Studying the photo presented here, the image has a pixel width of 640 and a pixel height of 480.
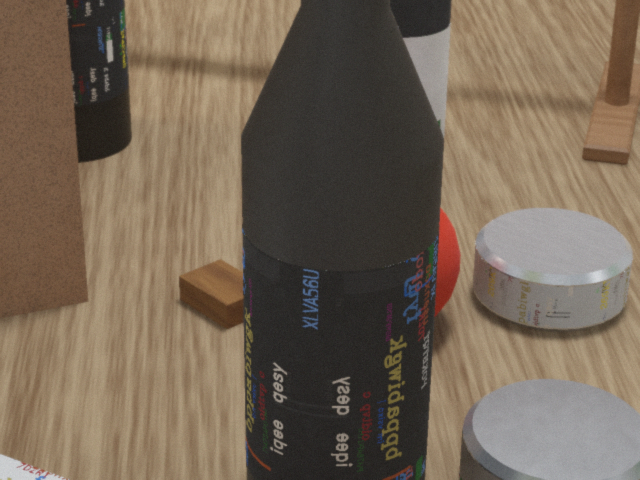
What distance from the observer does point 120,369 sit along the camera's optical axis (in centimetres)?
73.9

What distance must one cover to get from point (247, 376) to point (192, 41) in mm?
614

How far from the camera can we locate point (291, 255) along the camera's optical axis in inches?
20.86

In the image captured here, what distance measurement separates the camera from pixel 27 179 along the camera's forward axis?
0.751 metres

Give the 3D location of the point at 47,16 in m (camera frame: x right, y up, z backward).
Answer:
(-0.134, 0.110, -0.716)

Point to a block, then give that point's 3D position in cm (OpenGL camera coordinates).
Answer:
(215,292), at (-5.6, -2.8, -77.7)

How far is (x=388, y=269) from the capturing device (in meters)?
0.531

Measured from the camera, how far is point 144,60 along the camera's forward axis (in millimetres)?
1116

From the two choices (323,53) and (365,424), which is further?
(365,424)

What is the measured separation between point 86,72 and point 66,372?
0.258 m

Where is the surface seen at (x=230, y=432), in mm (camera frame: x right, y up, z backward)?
(-43, -92, -693)

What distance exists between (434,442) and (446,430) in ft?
0.038

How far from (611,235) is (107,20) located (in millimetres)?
347

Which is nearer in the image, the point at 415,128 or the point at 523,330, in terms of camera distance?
the point at 415,128

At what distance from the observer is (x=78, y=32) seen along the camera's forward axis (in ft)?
2.993

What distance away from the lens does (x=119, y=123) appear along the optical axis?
96.0 cm

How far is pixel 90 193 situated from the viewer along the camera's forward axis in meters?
0.914

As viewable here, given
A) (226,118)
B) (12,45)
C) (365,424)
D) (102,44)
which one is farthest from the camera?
(226,118)
